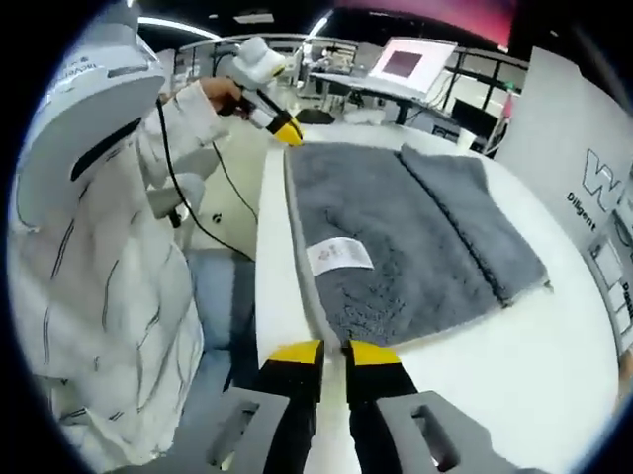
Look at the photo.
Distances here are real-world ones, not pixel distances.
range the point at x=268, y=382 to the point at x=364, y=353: 4.7 cm.
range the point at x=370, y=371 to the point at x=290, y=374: 3.3 cm.
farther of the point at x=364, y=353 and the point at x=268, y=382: The point at x=364, y=353.
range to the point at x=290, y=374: 7.1 cm.
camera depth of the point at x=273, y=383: 6.4 cm.
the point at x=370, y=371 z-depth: 7.3 cm.
